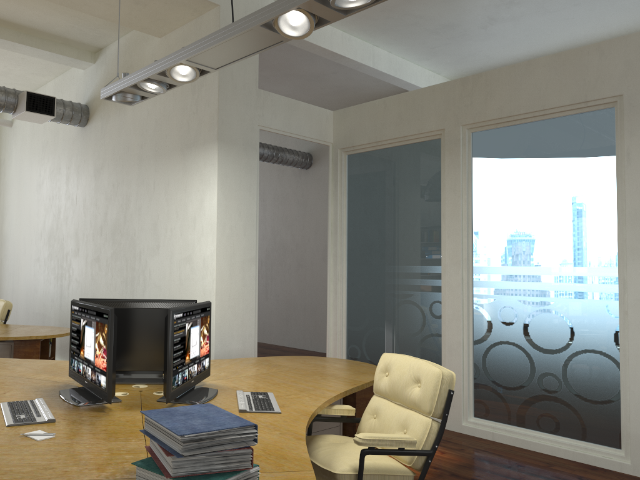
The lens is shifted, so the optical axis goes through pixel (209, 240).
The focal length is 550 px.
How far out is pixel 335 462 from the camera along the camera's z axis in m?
2.90

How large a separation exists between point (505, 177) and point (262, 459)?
4083mm

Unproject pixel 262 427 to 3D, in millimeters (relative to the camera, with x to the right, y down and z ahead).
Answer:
(259, 918, 2708)

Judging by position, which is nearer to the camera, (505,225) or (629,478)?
(629,478)

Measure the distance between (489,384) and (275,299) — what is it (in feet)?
20.4

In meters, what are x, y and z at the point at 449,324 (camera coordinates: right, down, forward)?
(2.33, 0.82, 5.39)

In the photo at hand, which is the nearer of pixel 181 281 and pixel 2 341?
pixel 181 281

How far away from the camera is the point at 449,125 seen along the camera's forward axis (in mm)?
5475

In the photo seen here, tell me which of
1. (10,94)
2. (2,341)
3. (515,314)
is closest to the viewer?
(515,314)

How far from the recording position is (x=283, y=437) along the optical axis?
101 inches

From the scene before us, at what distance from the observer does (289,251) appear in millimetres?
10969

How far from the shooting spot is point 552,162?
482 cm

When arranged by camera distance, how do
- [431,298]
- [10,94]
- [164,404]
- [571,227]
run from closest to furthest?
[164,404] < [571,227] < [431,298] < [10,94]

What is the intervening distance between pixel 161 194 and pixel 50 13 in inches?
98.9

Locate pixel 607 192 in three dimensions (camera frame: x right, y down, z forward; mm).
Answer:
(3226, -382, 4486)

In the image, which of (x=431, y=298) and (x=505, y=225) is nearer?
(x=505, y=225)

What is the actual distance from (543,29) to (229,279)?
4908mm

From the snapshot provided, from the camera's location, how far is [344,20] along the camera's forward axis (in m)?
6.48

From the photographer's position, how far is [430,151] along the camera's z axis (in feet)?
18.7

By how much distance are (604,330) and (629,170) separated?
1.29 m

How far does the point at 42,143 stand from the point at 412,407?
24.3ft

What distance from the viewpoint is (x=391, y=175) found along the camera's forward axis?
6.04 meters

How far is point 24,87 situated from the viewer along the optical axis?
9167 millimetres
